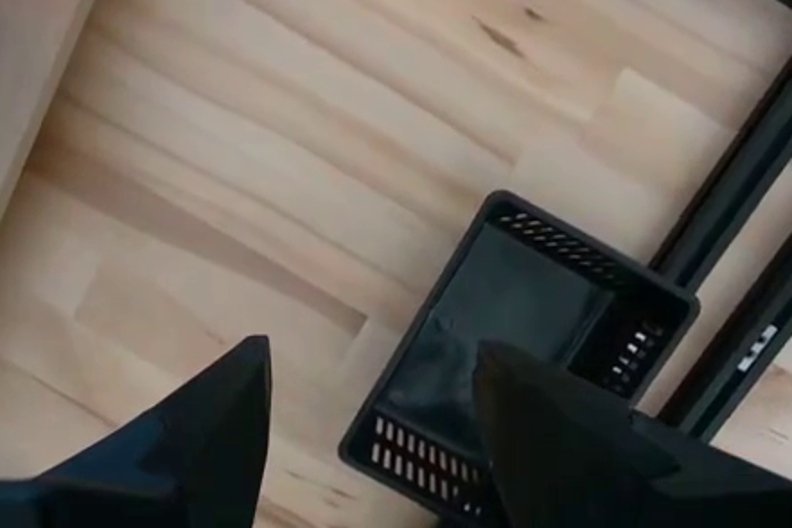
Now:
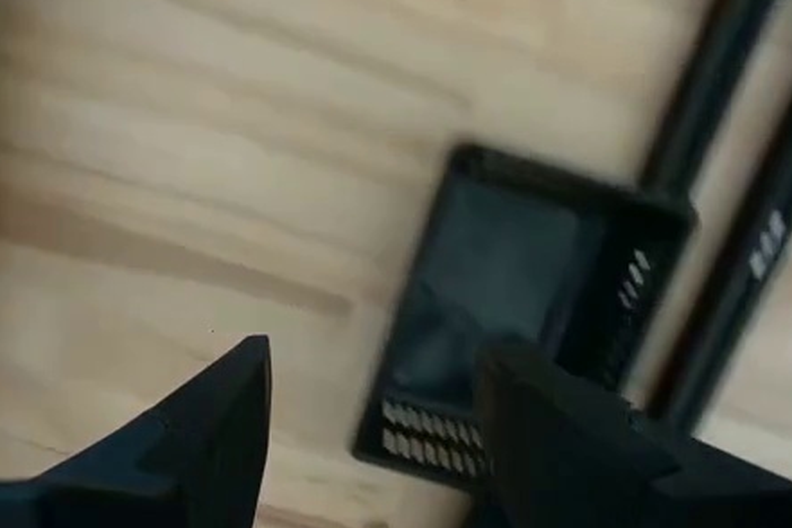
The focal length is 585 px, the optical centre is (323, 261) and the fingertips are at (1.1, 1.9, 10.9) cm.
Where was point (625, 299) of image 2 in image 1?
[620, 368]
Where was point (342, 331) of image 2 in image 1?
[350, 342]
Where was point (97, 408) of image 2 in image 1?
[110, 361]
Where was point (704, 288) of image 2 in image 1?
[692, 373]
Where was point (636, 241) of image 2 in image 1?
[639, 319]
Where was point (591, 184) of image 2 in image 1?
[609, 256]
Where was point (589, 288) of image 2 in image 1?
[588, 351]
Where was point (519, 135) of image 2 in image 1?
[552, 197]
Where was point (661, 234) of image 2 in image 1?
[663, 317]
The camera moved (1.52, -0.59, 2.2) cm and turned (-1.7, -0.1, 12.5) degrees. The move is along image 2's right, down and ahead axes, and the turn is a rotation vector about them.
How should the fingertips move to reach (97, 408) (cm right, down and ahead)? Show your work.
In image 1: (110, 361)
Lens distortion: small
Corrected for the turn = (110, 361) rotated by (1.7, 0.1, -12.5) degrees = (137, 387)
Disparity in x = 137 − 97 = 40 px
Pixels from centre = 137 − 323 = -186 px
Depth = (focal length × move right − pixels from centre × move ahead) / disparity = (585 × 1.52 − (-186) × 2.2) / 40 = (889.2 − (-409.2)) / 40 = 1298.4 / 40 = 32.5 cm
Right of the camera = (x − centre x) × depth / focal length = (97 − 323) × 32.5 / 585 = -12.6 cm
Down from the camera = (y − centre y) × depth / focal length = (408 − 261) × 32.5 / 585 = 8.2 cm
Offset = (right, down, depth) − fingertips = (-12.6, 8.2, 32.5) − (1.1, 1.9, 10.9) = (-13.7, 6.3, 21.6) cm
Would the fingertips close on that exact spot? no
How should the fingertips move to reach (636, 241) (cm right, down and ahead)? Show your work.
In image 1: (639, 319)
Lens distortion: small
Corrected for the turn = (639, 319) rotated by (1.7, 0.1, -12.5) degrees = (643, 232)
Disparity in y = 232 − 241 = -9 px, too small to triangulate
Depth by eye ≈ 27.5 cm
Right of the camera ≈ 14.9 cm
Down from the camera ≈ -0.9 cm
Offset = (right, down, depth) − fingertips = (14.9, -0.9, 27.5) − (1.1, 1.9, 10.9) = (13.8, -2.8, 16.6) cm
Would the fingertips close on that exact spot? no
